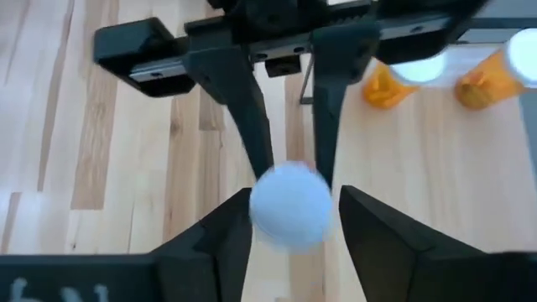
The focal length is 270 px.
If the photo were mistakenly rotated 180 degrees and then flipped top-to-bottom, which side of centre would the white cap located at (521, 47) be on, right or left?
left
With pixel columns counted from the left edge, is the centre column minus the white cap located at (521, 47)'s column positive or negative?
negative
